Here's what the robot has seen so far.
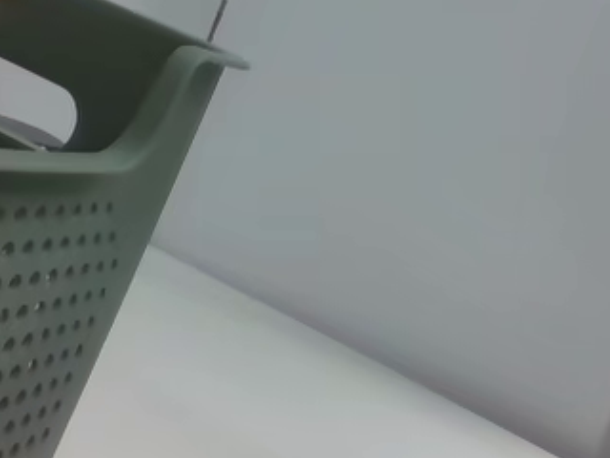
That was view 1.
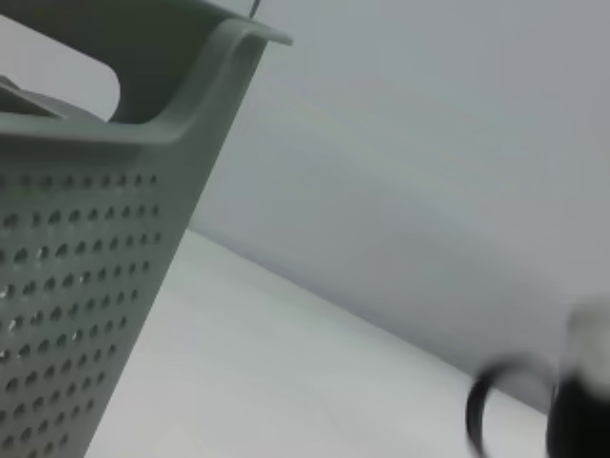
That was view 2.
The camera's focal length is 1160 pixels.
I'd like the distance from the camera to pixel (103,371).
Roughly 378 mm from the viewpoint.
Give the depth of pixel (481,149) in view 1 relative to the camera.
Looks like 863 mm.
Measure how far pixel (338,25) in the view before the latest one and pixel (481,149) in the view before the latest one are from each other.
About 144 mm, straight-line.
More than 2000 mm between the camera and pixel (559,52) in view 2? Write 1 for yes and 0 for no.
0
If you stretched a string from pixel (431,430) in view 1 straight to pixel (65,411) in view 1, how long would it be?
I'd say 407 mm.
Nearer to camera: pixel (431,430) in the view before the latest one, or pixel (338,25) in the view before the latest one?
That's pixel (431,430) in the view before the latest one.
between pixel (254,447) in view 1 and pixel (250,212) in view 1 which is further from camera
Looks like pixel (250,212) in view 1.
